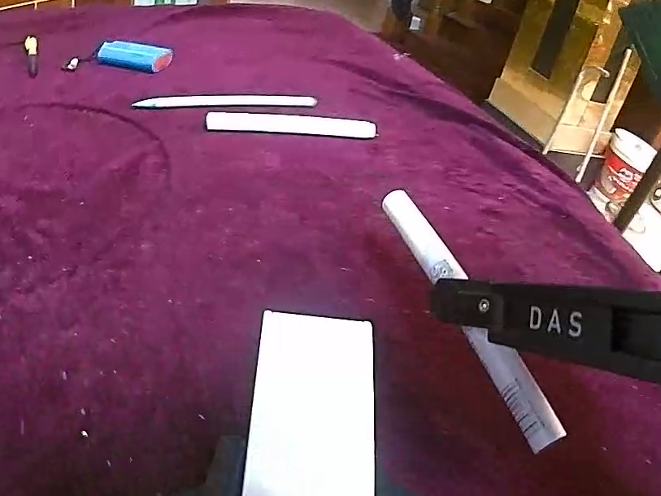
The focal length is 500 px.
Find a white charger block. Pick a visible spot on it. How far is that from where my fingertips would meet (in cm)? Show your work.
Where the fingertips would meet: pixel (294, 448), depth ~ 13.1 cm
White charger block: pixel (310, 451), depth ~ 9.0 cm
Ahead = object depth - fingertip depth = 9.0 - 13.1 = -4.1 cm
Right of the fingertips ~ 0.3 cm
Down from the fingertips ~ -1.0 cm
Straight-line distance = sqrt(ahead**2 + right**2 + down**2) = sqrt((-4.1)**2 + 0.3**2 + (-1.0)**2) = 4.2 cm
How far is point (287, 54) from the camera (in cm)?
48.2
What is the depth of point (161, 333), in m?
0.210
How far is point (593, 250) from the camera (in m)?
0.318
